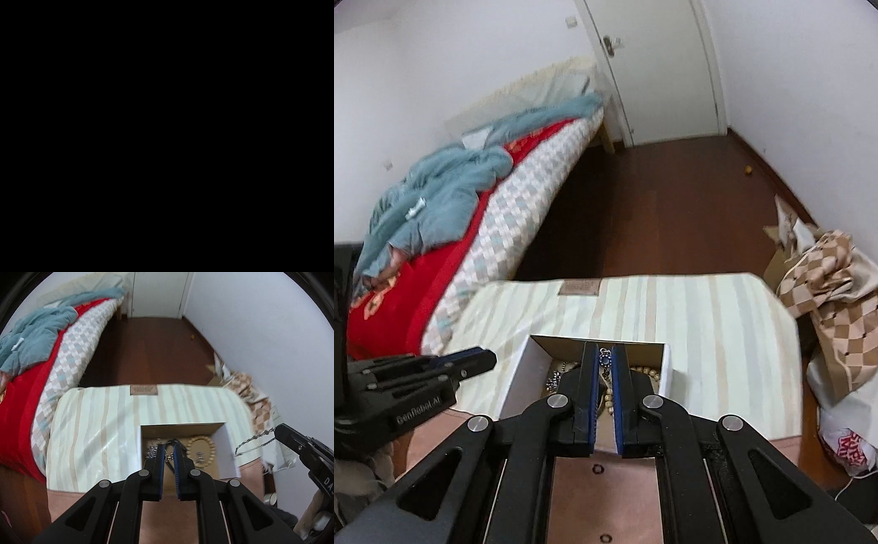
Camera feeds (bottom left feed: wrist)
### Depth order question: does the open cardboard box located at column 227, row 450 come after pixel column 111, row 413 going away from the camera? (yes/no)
No

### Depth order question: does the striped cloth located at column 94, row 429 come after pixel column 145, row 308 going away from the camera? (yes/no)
No

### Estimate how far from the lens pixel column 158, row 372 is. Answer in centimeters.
100.9 cm

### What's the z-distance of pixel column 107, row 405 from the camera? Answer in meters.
0.294 m

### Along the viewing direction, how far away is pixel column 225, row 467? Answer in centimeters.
23.9 cm

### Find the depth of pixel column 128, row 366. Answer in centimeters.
99.3 cm

